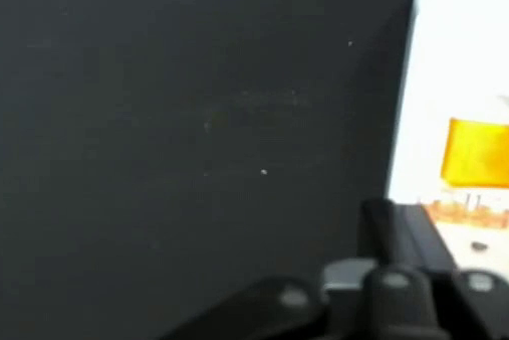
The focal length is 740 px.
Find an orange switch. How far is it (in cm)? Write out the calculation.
Pixel: (485, 152)
Edge pixels: (481, 187), (488, 123)
Span in pixels = sqrt((488 - 481)^2 + (187 - 123)^2) = 64 px
Real span: about 1.9 cm
Depth = focal length * real span / span in pixels = 740 * 1.9 / 64 = 22.0 cm
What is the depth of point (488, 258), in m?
0.21
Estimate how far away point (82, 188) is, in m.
0.28
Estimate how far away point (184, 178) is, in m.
0.27
